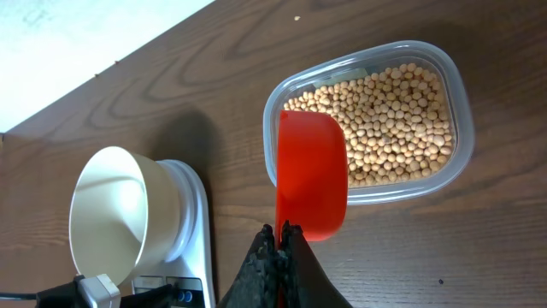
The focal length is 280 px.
- Which of these is closer to the viewer: point (167, 268) or point (299, 207)?
a) point (299, 207)
b) point (167, 268)
- a
- Could you estimate how far point (161, 290) is from the camera?
a) 348 mm
b) 611 mm
- a
- What's the 3D distance point (299, 207) to point (167, 268)?
a) 737 mm
b) 342 mm
- b
- what is distance of point (47, 88) to the camera
a) 292 mm
b) 632 mm
- b
- Give me the depth of point (71, 97).
a) 1267 mm
b) 647 mm
- b
- What's the depth to point (72, 260)?
a) 545 mm
b) 1045 mm
- a
